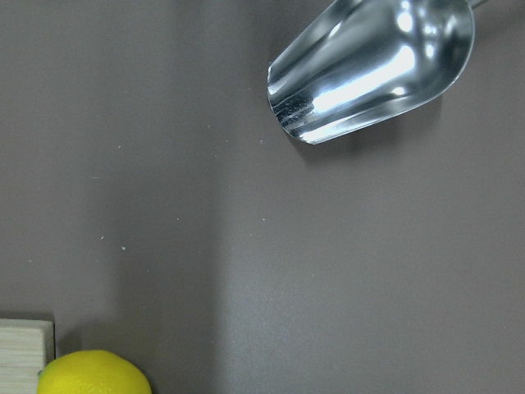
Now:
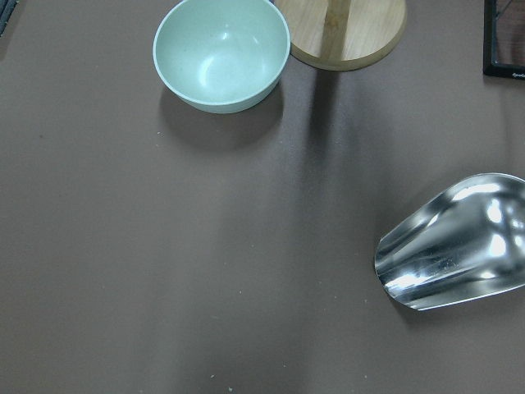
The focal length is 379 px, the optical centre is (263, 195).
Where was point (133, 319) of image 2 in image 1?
[2, 191]
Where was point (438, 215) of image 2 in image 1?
[341, 23]
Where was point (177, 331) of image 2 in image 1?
[55, 197]
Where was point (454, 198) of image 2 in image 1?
[356, 0]
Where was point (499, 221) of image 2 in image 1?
[409, 28]
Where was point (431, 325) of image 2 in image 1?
[333, 158]
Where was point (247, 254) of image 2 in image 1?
[120, 102]
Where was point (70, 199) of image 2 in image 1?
out of view
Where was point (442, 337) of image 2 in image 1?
[345, 170]
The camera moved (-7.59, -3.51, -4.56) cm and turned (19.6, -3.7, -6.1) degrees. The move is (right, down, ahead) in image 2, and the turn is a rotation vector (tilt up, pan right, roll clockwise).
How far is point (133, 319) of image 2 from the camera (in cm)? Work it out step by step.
Match in image 1: (2, 191)
Lens distortion: small
Without the rotation = (2, 191) rotated by (-19.6, 3.7, 6.1) degrees = (21, 295)
Shift in x = 21 - 133 = -112 px
Pixels from centre = 21 - 263 = -242 px
Depth = (focal length × move right - pixels from centre × move ahead) / shift = (379 × (-7.59) - (-242) × (-4.56)) / (-112) = (-2876.61 - 1103.52) / (-112) = -3980.13 / (-112) = 35.5 cm
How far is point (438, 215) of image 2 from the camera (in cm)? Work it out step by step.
Match in image 1: (341, 23)
Lens distortion: small
Without the rotation = (341, 23) rotated by (-19.6, 3.7, 6.1) degrees = (369, 171)
Shift in x = 369 - 438 = -69 px
Pixels from centre = 369 - 263 = 106 px
Depth = (focal length × move right - pixels from centre × move ahead) / shift = (379 × (-7.59) - 106 × (-4.56)) / (-69) = (-2876.61 - (-483.36)) / (-69) = -2393.25 / (-69) = 34.7 cm
